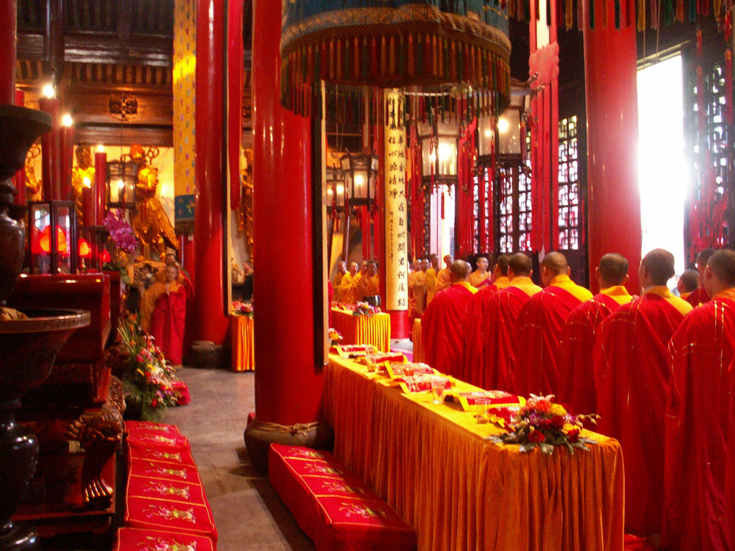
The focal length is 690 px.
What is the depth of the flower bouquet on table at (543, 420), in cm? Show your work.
Edges: (492, 435), (594, 443)
Physical size ≈ 35.4 cm
Apparent size = √((594 − 492)² + (443 − 435)²) = 102 px
Depth = focal length × physical size ÷ apparent size = 690 × 35.4 ÷ 102 = 239.5 cm
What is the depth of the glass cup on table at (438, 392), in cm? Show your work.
Edges: (438, 377), (438, 403)
Physical size ≈ 12.2 cm
Apparent size = 403 − 377 = 26 px
Depth = focal length × physical size ÷ apparent size = 690 × 12.2 ÷ 26 = 323.8 cm
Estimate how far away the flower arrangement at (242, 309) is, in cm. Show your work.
Edges: (232, 309), (253, 309)
Physical size ≈ 25.7 cm
Apparent size = 253 − 232 = 21 px
Depth = focal length × physical size ÷ apparent size = 690 × 25.7 ÷ 21 = 844.4 cm
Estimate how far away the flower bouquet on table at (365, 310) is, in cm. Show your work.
Edges: (353, 308), (380, 310)
Physical size ≈ 35.6 cm
Apparent size = √((380 − 353)² + (310 − 308)²) = 27 px
Depth = focal length × physical size ÷ apparent size = 690 × 35.6 ÷ 27 = 909.8 cm
